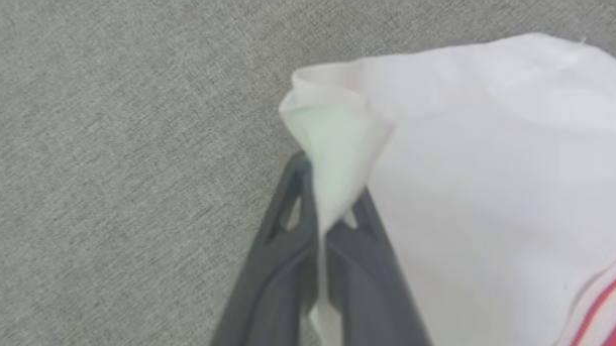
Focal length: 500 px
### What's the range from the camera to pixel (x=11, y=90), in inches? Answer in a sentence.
I'd say 8.1 inches.

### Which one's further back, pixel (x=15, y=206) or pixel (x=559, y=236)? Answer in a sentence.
Pixel (x=15, y=206) is further.

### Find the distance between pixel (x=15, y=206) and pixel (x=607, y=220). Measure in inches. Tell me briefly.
Somewhere around 8.4 inches.

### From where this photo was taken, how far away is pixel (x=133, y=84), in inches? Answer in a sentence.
It's 7.7 inches away.

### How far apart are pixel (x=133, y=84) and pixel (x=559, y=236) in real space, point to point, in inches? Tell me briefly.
About 6.5 inches, straight-line.

